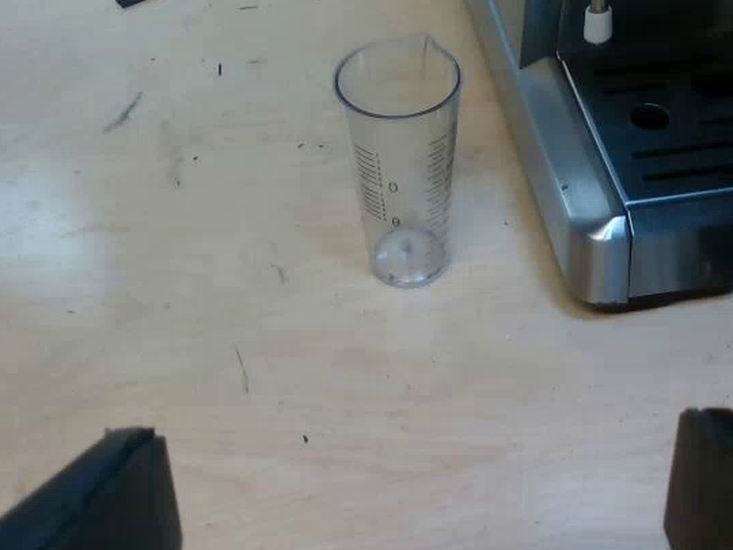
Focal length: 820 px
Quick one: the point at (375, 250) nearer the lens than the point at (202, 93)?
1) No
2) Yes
2
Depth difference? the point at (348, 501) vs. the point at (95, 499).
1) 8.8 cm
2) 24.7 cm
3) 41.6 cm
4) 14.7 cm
2
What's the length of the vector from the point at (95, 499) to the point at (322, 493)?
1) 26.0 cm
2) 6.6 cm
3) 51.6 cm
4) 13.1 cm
1
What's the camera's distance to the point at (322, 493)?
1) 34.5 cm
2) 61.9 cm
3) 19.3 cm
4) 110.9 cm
1
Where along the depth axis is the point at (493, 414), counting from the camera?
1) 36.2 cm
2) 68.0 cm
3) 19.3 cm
1
